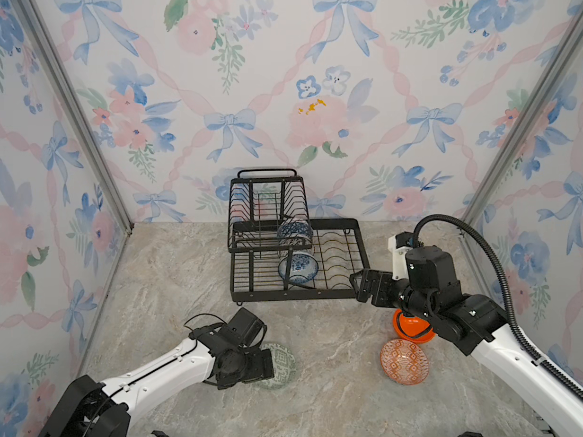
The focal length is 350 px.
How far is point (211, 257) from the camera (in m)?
1.142
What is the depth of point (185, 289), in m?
1.063
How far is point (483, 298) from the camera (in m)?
0.530
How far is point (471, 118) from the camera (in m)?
0.960
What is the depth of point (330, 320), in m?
0.997
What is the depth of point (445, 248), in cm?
116.1
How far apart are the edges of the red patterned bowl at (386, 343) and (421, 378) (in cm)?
11.5
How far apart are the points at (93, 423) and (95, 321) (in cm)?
64.8
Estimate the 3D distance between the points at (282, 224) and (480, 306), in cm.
67.4
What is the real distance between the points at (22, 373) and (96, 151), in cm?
61.1
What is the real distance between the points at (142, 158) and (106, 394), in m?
0.799
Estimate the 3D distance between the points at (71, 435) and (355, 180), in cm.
97.3
